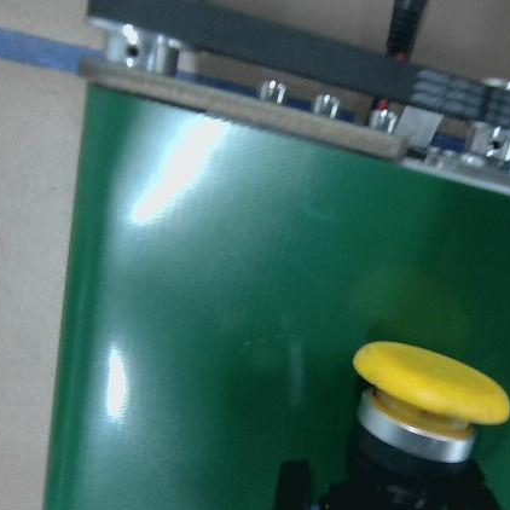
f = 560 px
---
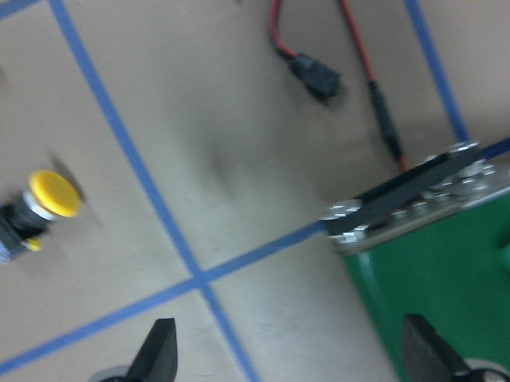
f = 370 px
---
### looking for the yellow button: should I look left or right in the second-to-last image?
right

